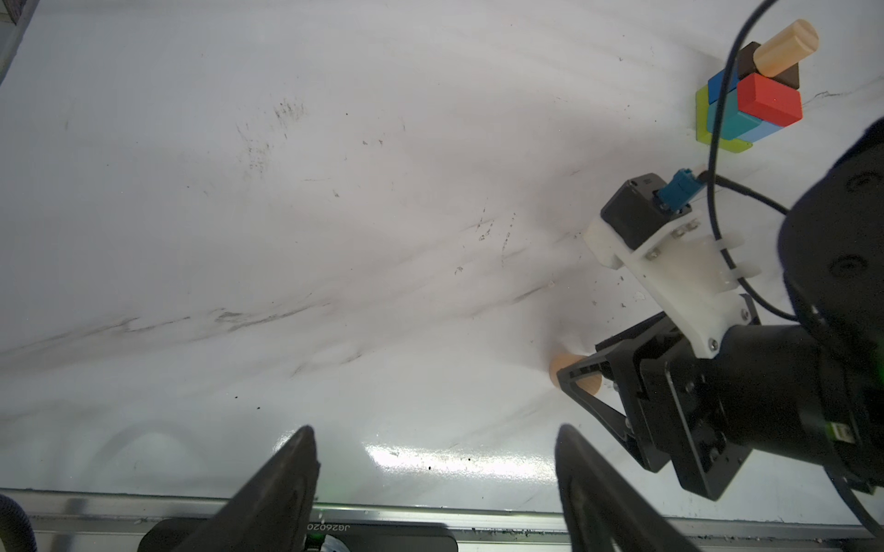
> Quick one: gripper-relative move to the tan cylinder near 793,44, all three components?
It needs 319 mm right, 130 mm up and 263 mm forward.
